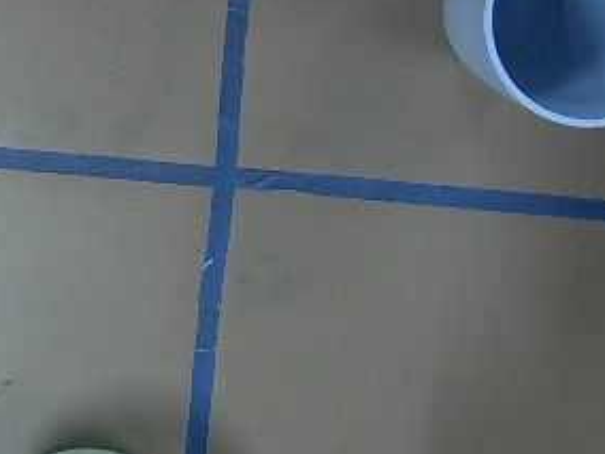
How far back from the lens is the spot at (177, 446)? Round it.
~0.48 m
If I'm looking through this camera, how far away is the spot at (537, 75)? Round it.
~0.44 m
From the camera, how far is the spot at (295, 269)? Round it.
~0.47 m
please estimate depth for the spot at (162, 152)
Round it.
~0.45 m
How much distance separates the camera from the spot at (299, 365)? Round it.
~0.48 m
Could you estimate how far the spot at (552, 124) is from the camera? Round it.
~0.47 m
